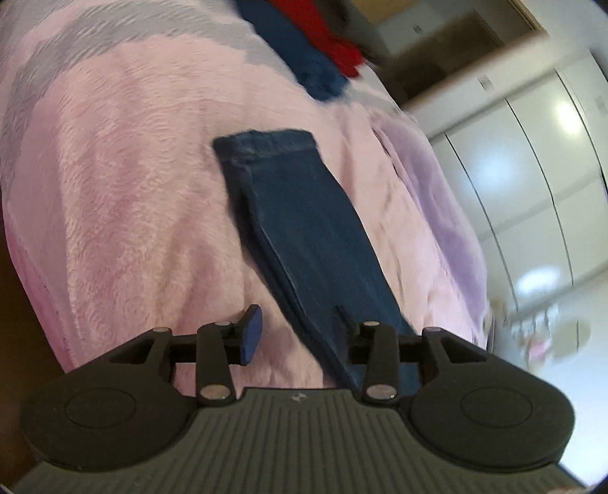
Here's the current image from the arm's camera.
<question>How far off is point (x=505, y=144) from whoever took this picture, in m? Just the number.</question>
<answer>1.63</answer>
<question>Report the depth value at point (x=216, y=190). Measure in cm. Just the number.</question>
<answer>17</answer>
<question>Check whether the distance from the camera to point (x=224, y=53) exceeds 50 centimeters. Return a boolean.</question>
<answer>False</answer>
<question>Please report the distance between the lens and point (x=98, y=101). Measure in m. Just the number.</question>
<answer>0.12</answer>
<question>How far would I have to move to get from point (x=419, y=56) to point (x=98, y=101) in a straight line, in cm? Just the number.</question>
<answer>321</answer>
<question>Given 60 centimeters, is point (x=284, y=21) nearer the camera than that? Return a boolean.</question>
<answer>True</answer>
